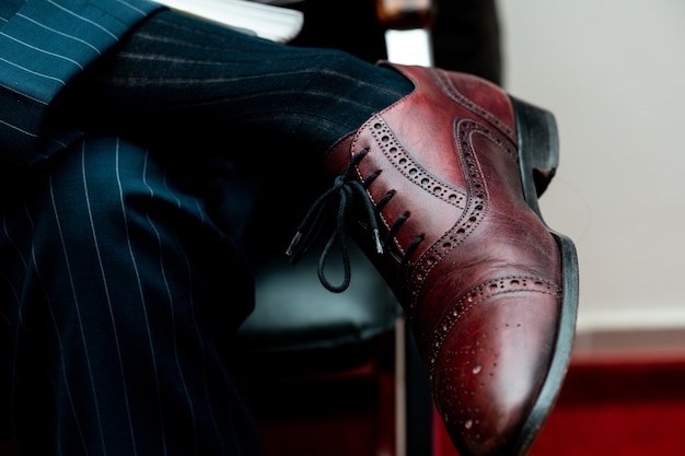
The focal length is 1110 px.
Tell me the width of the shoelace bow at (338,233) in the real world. ~0.067 meters
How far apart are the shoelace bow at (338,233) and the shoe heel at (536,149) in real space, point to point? ~0.151 meters
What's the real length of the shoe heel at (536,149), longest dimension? ~0.070 meters
